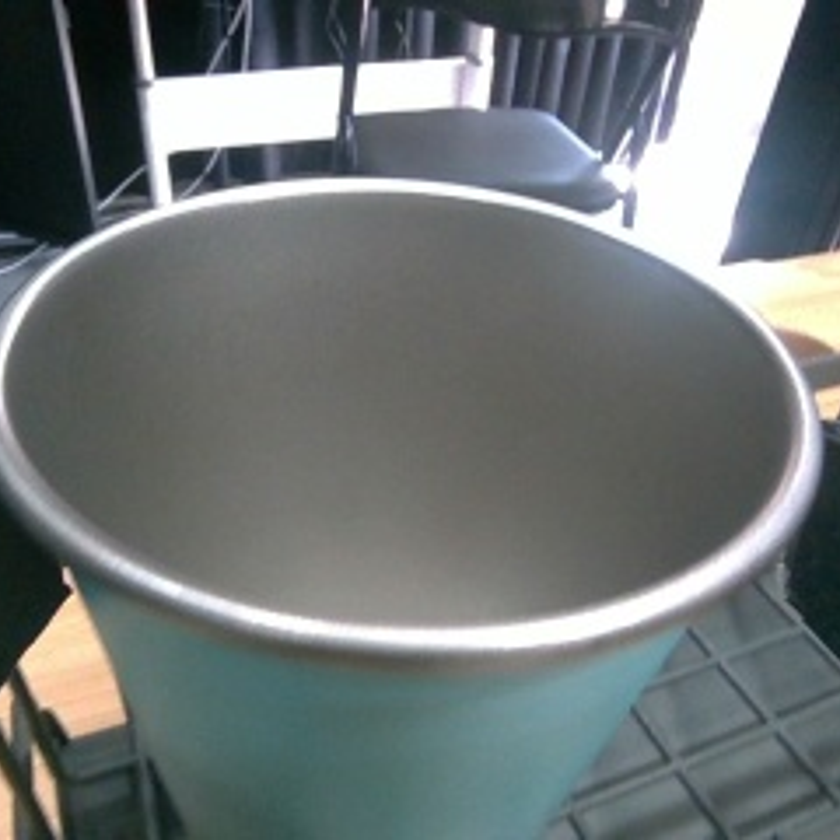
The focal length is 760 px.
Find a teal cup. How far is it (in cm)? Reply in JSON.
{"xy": [379, 526], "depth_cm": 13.3}
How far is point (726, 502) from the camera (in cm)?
7.5
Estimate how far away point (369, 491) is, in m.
0.13
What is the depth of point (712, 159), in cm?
213.3
